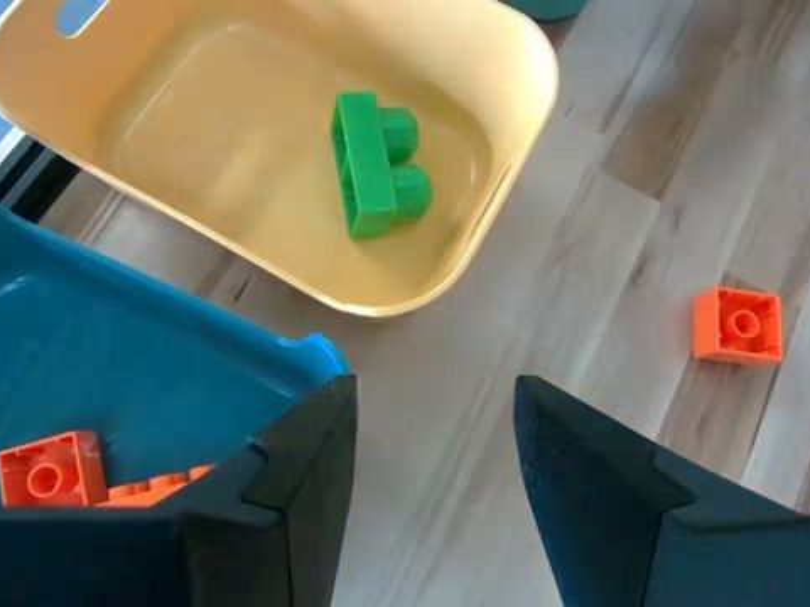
How far sideways must you move the gripper to be aligned with the red-orange block located at (736,314)? [inches] Use signs: + is right.
Answer:
+6.1
How far sideways must you move the gripper to be aligned with the matt yellow bin located at (181,95)? [inches] Positive means right.
Answer:
-4.9
How far sideways must you move the gripper to be aligned with the green block located at (373,132)? [inches] Use signs: + is right.
Answer:
-0.8
In the wrist-mounted camera's picture, how far above or below the tool's aim does the matt yellow bin located at (181,95) appear? [inches] Use signs: + is down.
Answer:
-2.5
how far forward along the gripper's axis is the matt yellow bin located at (181,95) relative to the finger tips
[inches]
Answer:
8.5
By how much should the gripper move forward to bring its tips level with the green block located at (373,132)? [inches]
Answer:
6.9
